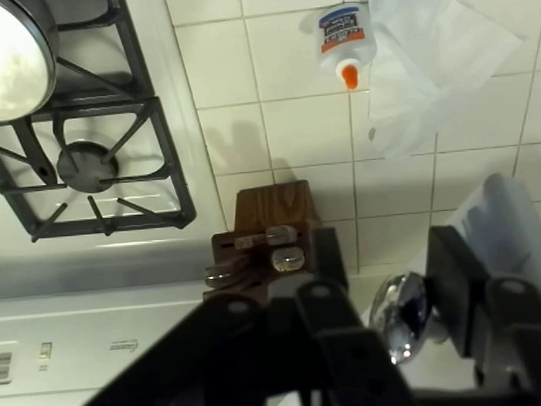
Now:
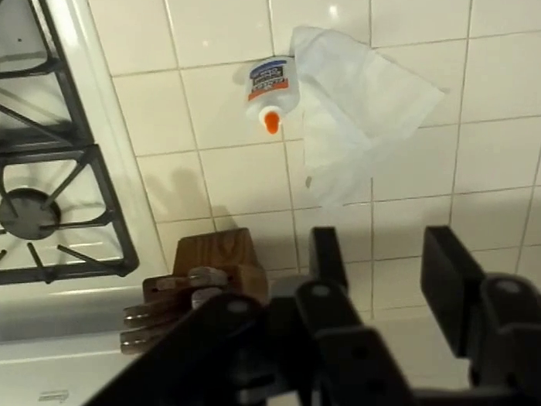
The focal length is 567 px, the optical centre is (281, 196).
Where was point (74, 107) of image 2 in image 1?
[135, 59]
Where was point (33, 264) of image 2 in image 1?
[92, 216]
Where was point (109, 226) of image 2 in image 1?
[167, 180]
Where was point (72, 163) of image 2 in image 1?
[132, 117]
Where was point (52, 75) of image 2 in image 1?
[113, 26]
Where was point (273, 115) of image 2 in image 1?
[351, 68]
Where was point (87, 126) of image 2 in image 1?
[148, 78]
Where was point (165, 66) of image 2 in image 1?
[230, 14]
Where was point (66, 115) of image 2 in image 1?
[125, 67]
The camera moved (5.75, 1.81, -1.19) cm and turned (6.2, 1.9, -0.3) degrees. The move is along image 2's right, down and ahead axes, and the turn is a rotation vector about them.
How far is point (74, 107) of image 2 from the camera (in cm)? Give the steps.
Same point in image 1: (135, 59)
Lens distortion: small
With the camera's turn undone = (135, 59) rotated by (-6.2, -1.9, 0.3) degrees = (118, 121)
Parallax in x = 118 − 74 = 44 px
Pixels from centre = 118 − 281 = -163 px
Depth = (focal length × move right − pixels from centre × move ahead) / parallax = (567 × 5.75 − (-163) × (-1.19)) / 44 = (3260.25 − 193.97) / 44 = 3066.28 / 44 = 69.7 cm
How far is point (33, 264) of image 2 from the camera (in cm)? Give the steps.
Same point in image 1: (92, 216)
Lens distortion: small
With the camera's turn undone = (92, 216) rotated by (-6.2, -1.9, 0.3) degrees = (69, 277)
Parallax in x = 69 − 33 = 36 px
Pixels from centre = 69 − 281 = -212 px
Depth = (focal length × move right − pixels from centre × move ahead) / parallax = (567 × 5.75 − (-212) × (-1.19)) / 36 = (3260.25 − 252.28) / 36 = 3007.97 / 36 = 83.6 cm
